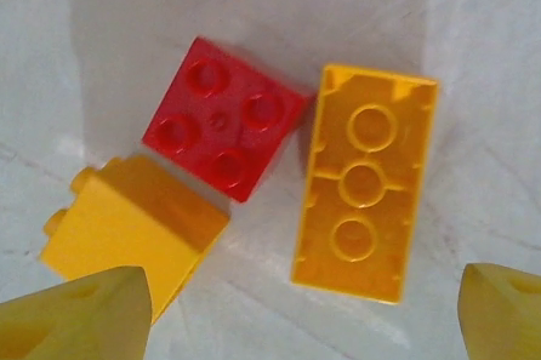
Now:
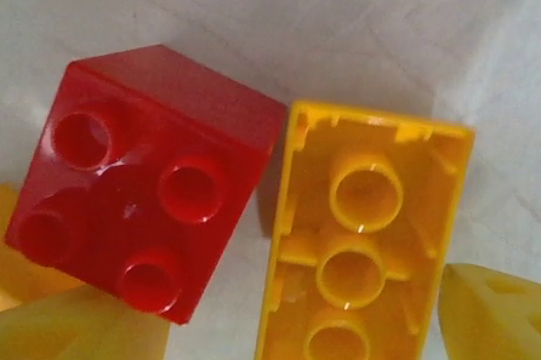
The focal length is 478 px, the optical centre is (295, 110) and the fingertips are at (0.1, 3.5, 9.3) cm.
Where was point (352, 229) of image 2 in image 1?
[362, 150]
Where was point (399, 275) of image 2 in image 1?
[395, 187]
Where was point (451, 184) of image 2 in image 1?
[426, 116]
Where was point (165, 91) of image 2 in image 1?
[246, 55]
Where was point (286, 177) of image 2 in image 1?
[316, 113]
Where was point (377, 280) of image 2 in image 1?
[380, 189]
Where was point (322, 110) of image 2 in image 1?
[339, 71]
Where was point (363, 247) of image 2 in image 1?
[369, 163]
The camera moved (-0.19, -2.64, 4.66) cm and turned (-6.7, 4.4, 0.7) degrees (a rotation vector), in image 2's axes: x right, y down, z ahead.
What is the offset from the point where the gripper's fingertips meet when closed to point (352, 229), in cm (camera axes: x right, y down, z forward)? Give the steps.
Match in image 1: (362, 150)
Lens distortion: small
Corrected for the turn = (362, 150) rotated by (6.7, -4.4, -0.7) degrees = (325, 93)
Parallax in y = 93 - 229 = -136 px
Pixels from centre = 93 - 110 = -17 px
Depth = (focal length * move down - pixels from centre * move ahead) / parallax = (478 * (-2.64) - (-17) * 4.66) / (-136) = (-1261.92 - (-79.22)) / (-136) = -1182.7 / (-136) = 8.7 cm
Right of the camera = (x - centre x) * depth / focal length = (352 - 295) * 8.7 / 478 = 1.0 cm
Down from the camera = (y - centre y) * depth / focal length = (229 - 110) * 8.7 / 478 = 2.2 cm
From the fingertips = (right, down, depth) - fingertips = (1.0, 2.2, 8.7) - (0.1, 3.5, 9.3) = (0.9, -1.3, -0.6) cm
Would the fingertips close on that exact spot? maybe
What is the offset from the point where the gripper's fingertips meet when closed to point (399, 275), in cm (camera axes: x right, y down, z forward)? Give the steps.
Match in image 1: (395, 187)
Lens distortion: small
Corrected for the turn = (395, 187) rotated by (6.7, -4.4, -0.7) degrees = (357, 129)
Parallax in y = 129 - 275 = -146 px
Pixels from centre = 129 - 110 = 19 px
Depth = (focal length * move down - pixels from centre * move ahead) / parallax = (478 * (-2.64) - 19 * 4.66) / (-146) = (-1261.92 - 88.54) / (-146) = -1350.46 / (-146) = 9.2 cm
Right of the camera = (x - centre x) * depth / focal length = (399 - 295) * 9.2 / 478 = 2.0 cm
Down from the camera = (y - centre y) * depth / focal length = (275 - 110) * 9.2 / 478 = 3.2 cm
From the fingertips = (right, down, depth) - fingertips = (2.0, 3.2, 9.2) - (0.1, 3.5, 9.3) = (1.9, -0.3, -0.1) cm
Would the fingertips close on that exact spot? yes
